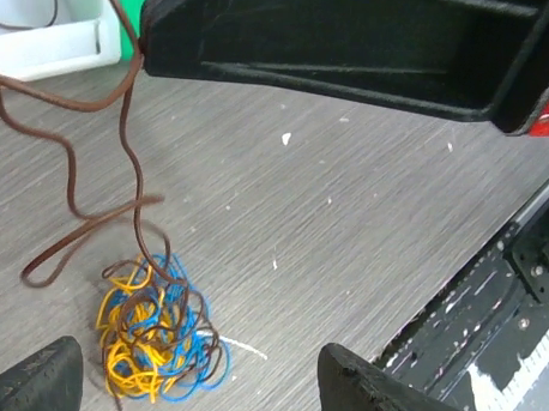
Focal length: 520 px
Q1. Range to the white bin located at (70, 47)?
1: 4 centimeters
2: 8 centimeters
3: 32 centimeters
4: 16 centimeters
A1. 3

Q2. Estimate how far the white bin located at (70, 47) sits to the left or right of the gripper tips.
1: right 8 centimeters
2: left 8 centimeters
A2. 2

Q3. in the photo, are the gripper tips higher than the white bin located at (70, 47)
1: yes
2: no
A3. 2

